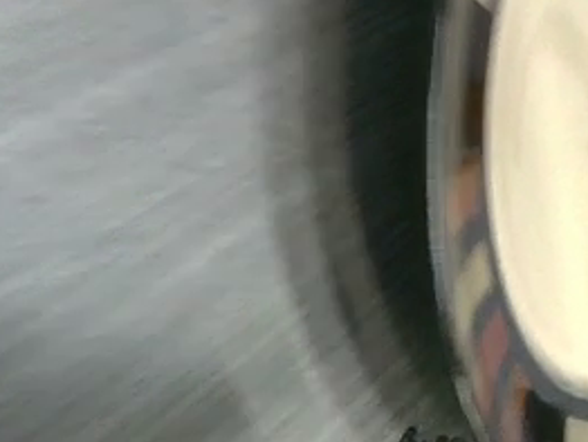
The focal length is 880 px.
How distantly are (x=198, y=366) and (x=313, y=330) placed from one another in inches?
1.04

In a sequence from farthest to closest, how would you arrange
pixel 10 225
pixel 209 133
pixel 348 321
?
pixel 348 321
pixel 209 133
pixel 10 225

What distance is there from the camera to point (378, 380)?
0.18 metres

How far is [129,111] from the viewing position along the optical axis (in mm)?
137

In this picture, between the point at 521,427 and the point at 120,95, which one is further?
the point at 521,427

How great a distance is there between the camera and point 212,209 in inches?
5.89

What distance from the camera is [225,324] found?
154 mm

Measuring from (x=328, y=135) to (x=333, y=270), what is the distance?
2.5cm

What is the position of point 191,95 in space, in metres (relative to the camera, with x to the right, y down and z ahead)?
(-0.015, -0.019, 0.145)

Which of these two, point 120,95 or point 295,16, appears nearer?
point 120,95

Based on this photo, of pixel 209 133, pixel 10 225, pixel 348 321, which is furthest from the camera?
pixel 348 321

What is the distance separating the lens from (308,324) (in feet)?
0.55

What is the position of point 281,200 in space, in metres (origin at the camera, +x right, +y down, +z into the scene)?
(-0.002, -0.003, 0.160)

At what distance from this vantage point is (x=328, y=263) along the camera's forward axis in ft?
0.56

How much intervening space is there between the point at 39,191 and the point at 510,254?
0.10 metres

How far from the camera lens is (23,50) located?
0.415ft

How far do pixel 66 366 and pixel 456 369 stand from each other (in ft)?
0.22

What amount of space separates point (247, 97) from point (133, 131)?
0.02 meters

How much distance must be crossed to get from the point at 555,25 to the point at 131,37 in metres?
0.10

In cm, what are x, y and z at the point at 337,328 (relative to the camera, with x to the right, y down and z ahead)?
(0.9, 2.1, 17.3)

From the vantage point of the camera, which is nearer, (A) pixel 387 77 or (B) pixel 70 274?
(B) pixel 70 274

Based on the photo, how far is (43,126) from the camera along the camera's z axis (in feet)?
0.42

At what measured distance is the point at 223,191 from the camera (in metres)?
0.15
